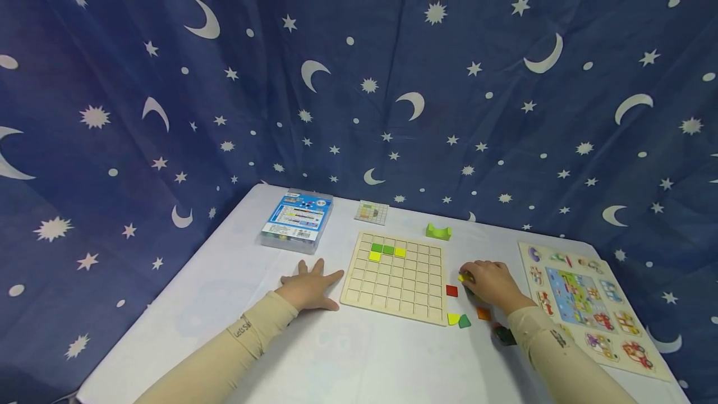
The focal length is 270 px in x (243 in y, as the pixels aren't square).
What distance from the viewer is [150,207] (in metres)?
0.464

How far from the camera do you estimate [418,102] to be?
21.94 inches

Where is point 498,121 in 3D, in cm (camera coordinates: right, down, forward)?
(30.2, -19.4, 57.8)

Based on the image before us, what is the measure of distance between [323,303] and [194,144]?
1.554 ft

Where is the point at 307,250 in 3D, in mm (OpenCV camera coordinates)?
(-122, 125, 632)

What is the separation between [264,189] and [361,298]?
18.94 inches

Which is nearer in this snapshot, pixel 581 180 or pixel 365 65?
pixel 365 65

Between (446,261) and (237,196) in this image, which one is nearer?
(446,261)

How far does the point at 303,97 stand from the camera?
584 mm

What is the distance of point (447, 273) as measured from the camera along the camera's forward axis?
63.3cm

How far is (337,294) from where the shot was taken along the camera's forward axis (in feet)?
1.852

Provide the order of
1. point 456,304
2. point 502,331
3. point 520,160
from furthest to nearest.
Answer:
point 520,160
point 456,304
point 502,331

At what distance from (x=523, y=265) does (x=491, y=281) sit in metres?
0.225

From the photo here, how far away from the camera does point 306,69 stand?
21.00 inches

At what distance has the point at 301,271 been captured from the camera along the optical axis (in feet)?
1.855

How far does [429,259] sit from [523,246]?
0.284 meters

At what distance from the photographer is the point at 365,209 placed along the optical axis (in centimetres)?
78.4

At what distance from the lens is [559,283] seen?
0.646 m

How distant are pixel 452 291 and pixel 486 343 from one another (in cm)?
12.1

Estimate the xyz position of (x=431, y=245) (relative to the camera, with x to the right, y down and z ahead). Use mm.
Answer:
(188, 123, 695)

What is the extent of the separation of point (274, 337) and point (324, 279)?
144mm

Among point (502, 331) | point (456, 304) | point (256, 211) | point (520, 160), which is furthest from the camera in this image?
point (256, 211)
